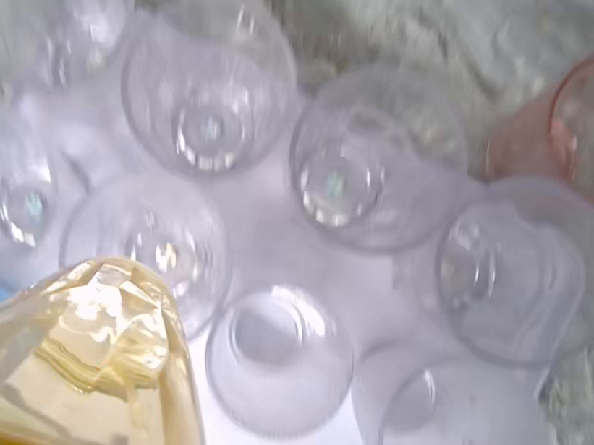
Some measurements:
[INFO] estimated depth of point column 246, row 243 (centimetres): 31.8
[INFO] point column 137, row 234 depth estimate (centimetres): 30.6
[INFO] point column 1, row 187 depth estimate (centimetres): 29.4
[INFO] point column 359, row 303 distance from viewpoint (centimetres): 32.7
[INFO] depth reading for point column 320, row 404 (centimetres): 31.8
[INFO] sensor-to-point column 394, row 267 distance (centimetres): 33.2
[INFO] measured depth of point column 330, row 243 (centimetres): 32.7
